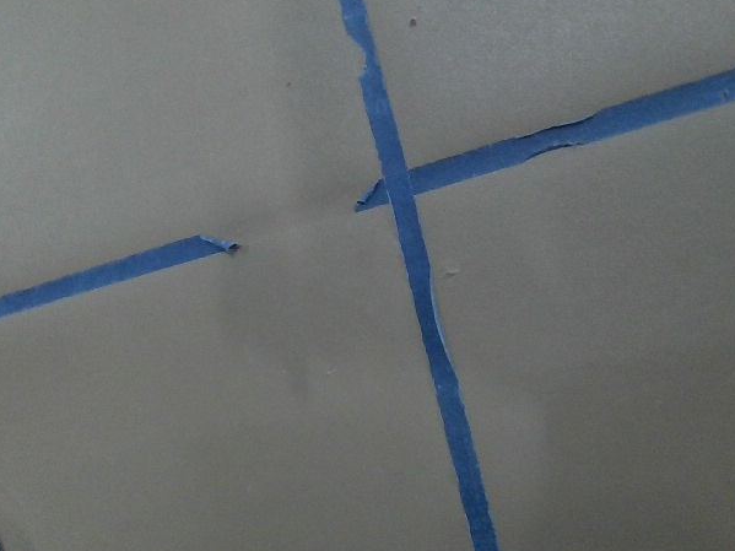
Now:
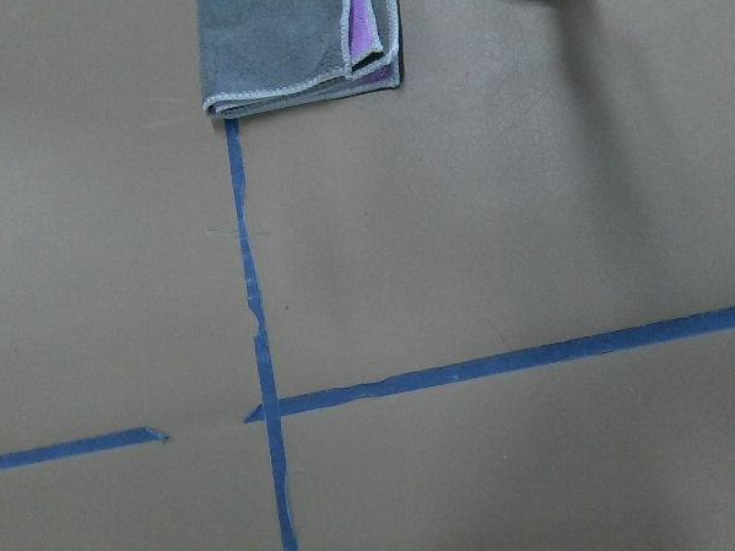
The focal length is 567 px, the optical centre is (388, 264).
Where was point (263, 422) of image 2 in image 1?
[387, 207]
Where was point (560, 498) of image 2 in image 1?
out of view
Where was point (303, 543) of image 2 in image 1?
[467, 375]
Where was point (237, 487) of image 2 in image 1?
[354, 306]
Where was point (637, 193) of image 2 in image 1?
out of view
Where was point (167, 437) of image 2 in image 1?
[236, 246]
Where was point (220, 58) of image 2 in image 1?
out of view
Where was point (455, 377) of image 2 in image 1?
[723, 94]
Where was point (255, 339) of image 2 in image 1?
[363, 80]
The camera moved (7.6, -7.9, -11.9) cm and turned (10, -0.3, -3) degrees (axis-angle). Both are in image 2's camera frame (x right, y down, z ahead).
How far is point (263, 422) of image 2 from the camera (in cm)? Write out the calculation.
Same point in image 1: (387, 207)
Lens distortion: small
Corrected for the turn = (387, 207) rotated by (-10, 0.3, 3) degrees = (390, 306)
Disparity in x = 390 - 263 = 127 px
Pixels from centre = 390 - 388 = 2 px
Depth = (focal length * move right - pixels from centre * move ahead) / disparity = (567 * 7.6 - 2 * (-11.9)) / 127 = (4309.2 - (-23.8)) / 127 = 4333 / 127 = 34.1 cm
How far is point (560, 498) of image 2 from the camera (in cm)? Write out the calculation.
Same point in image 1: out of view, so can't triangulate
Estimated depth: about 28.5 cm
